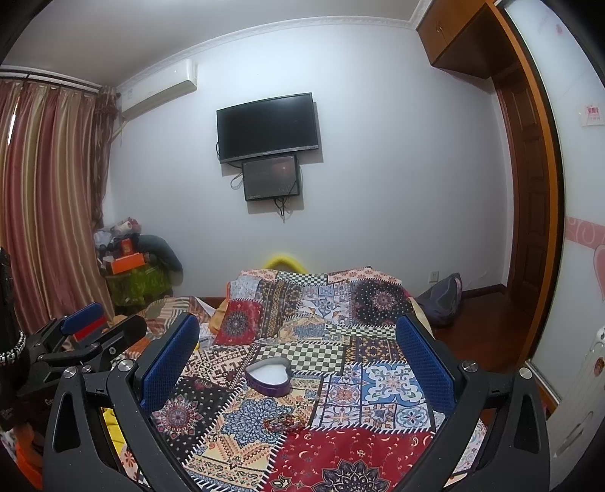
camera to point (112,310) distance pls
A rough figure will do. Don't use digits. -> one hundred fifty centimetres
Tell me which of point (318,94) and point (112,337) is more distant from the lens. -> point (318,94)
Of point (117,349) and point (304,210), which one is farther from the camera? -> point (304,210)
Point (210,116) from point (117,349), distance? A rough figure will do. Don't use digits. -> one hundred ninety-one centimetres
